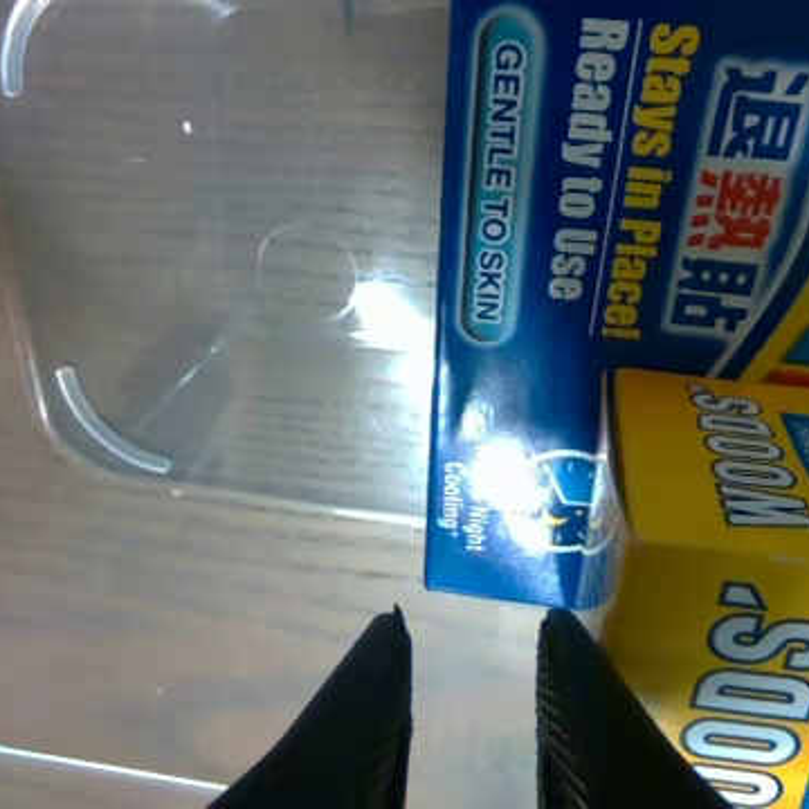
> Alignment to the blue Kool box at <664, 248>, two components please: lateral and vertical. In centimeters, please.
right by 2.6 centimetres and up by 4.9 centimetres
